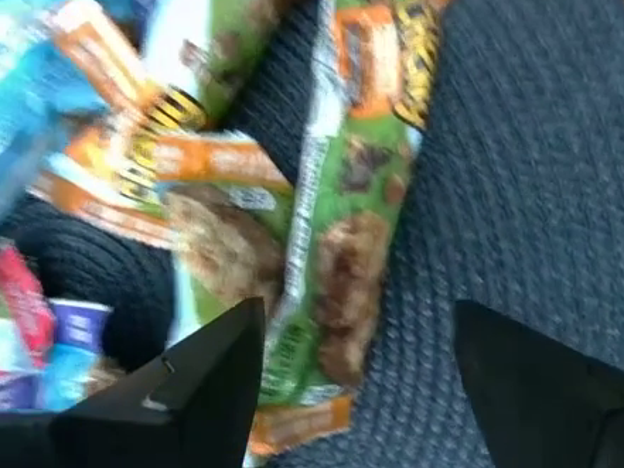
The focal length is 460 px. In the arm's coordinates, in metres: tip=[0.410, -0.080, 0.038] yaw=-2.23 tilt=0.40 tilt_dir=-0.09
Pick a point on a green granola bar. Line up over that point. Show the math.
Green granola bar: at (351, 248)
Spot straight below the gripper: (361, 315)
Offset right in the image ≈ -0.003 m
Offset up in the image ≈ 0.017 m
Image right, in the arm's axes = (cos(yaw), sin(yaw)) = (cos(-2.23), sin(-2.23)) = (-0.612, -0.790)
Image up, in the arm's axes = (-sin(yaw), cos(yaw)) = (0.790, -0.612)
Move = offset right · image right + offset up · image up = -0.003 · (-0.612, -0.790) + 0.017 · (0.790, -0.612) = (0.015, -0.008) m
New position = tip + move = (0.410, -0.080) + (0.015, -0.008) = (0.425, -0.088) m
Distance to move = √(0.015² + (-0.008)²) = 0.017 m
Lined up before the move (within 0.02 m)? 0.017 < 0.02, so yes
